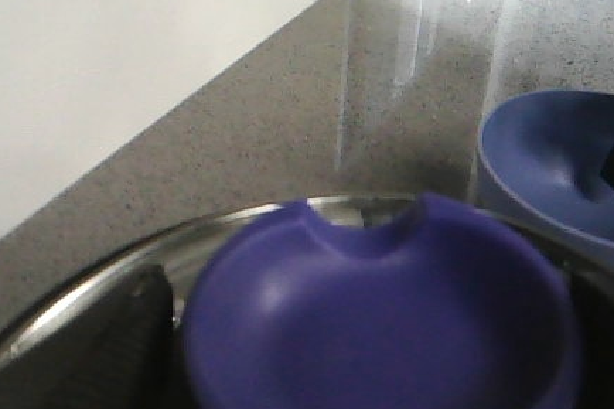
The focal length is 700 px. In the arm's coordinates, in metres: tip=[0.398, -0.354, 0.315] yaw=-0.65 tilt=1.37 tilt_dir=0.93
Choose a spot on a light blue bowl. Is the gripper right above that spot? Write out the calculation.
Light blue bowl: at (558, 160)
Spot straight below the gripper: (370, 317)
Error right in the image ≈ 0.128 m
Error up in the image ≈ 0.289 m
Image right, in the arm's axes = (cos(yaw), sin(yaw)) = (cos(-0.65), sin(-0.65)) = (0.796, -0.605)
Image up, in the arm's axes = (-sin(yaw), cos(yaw)) = (0.605, 0.796)
Move = error right × image right + error up × image up = 0.128 × (0.796, -0.605) + 0.289 × (0.605, 0.796) = (0.277, 0.153) m
New position = tip + move = (0.398, -0.354) + (0.277, 0.153) = (0.675, -0.201) m
Length of the move = √(0.277² + 0.153²) = 0.316 m
Lined up (within 0.02 m)? 0.316 ≥ 0.02, so no
